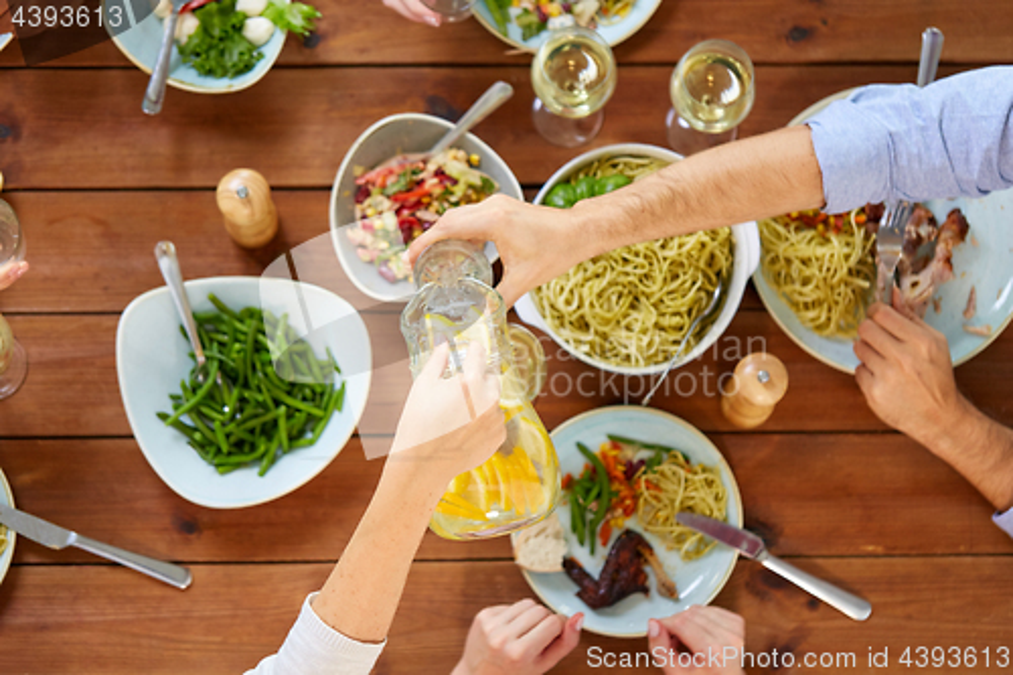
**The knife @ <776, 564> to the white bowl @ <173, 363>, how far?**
638 mm

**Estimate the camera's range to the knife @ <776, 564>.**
1034 mm

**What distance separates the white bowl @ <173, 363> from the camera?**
1031 mm

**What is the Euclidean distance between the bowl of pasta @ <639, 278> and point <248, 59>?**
466 mm

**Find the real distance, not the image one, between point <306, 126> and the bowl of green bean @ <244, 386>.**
289 mm

